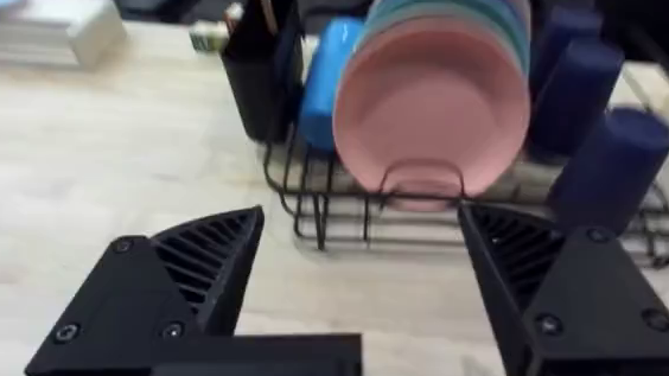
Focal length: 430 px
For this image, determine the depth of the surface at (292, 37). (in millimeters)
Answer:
Its depth is about 456 mm.
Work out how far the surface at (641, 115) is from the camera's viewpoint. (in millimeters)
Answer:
Approximately 333 mm.
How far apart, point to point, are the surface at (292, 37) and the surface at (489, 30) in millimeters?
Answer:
205 mm
